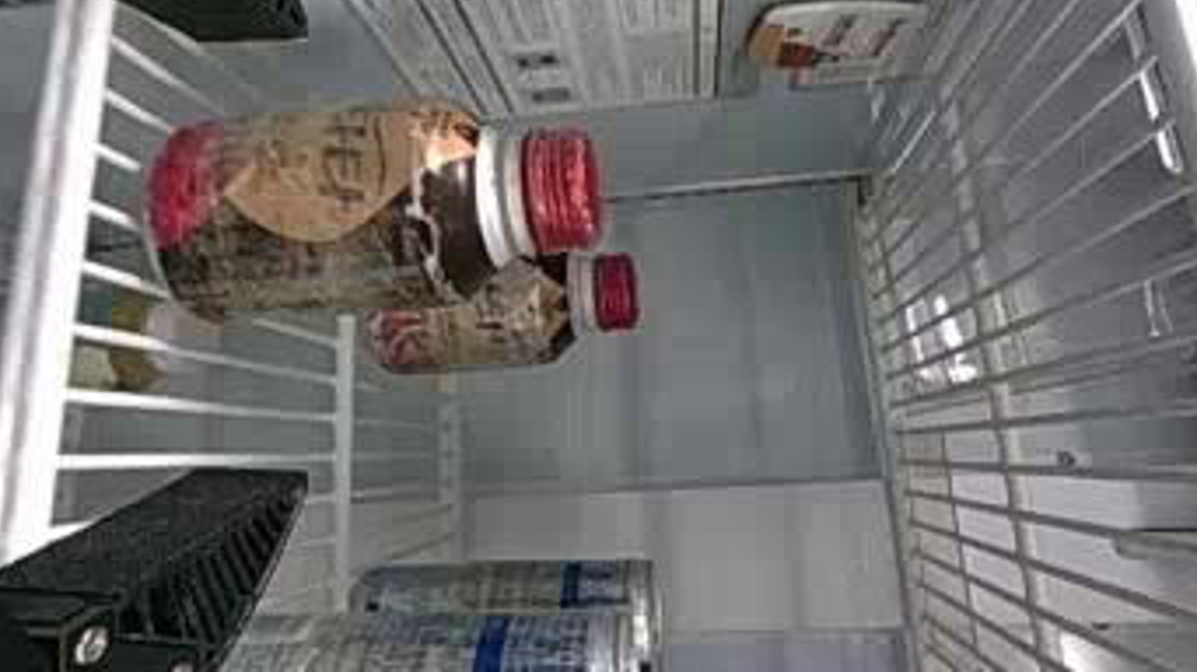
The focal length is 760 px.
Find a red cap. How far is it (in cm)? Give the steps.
Pixel: (561, 166)
Edge pixels: (556, 132), (567, 251)
Size in the image = √((567 - 556)² + (251 - 132)²) = 120 px
True size ≈ 3.5 cm
Distance = focal length · true size / size in the image = 760 · 3.5 / 120 = 22.2 cm
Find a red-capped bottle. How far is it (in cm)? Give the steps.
Pixel: (365, 208)
Edge pixels: (153, 232), (595, 184)
Size in the image = √((595 - 153)² + (232 - 184)²) = 445 px
True size ≈ 12.6 cm
Distance = focal length · true size / size in the image = 760 · 12.6 / 445 = 21.5 cm
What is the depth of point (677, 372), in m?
0.511
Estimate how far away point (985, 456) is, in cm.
34.0
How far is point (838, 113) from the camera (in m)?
0.397
